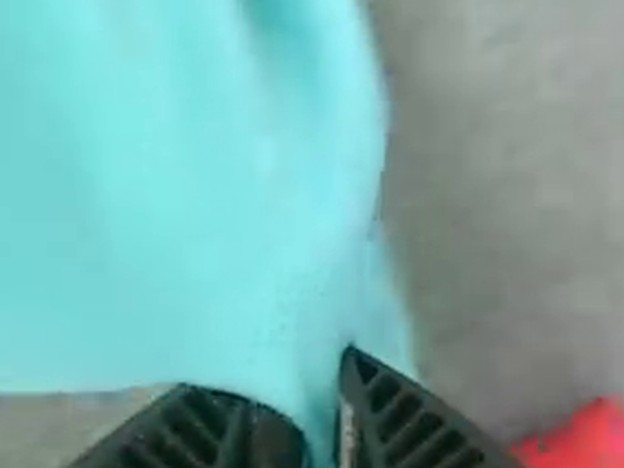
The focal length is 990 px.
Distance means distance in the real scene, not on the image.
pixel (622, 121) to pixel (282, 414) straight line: 28.3 centimeters.
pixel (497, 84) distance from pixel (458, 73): 1.6 centimeters.
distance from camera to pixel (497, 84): 35.1 centimeters.
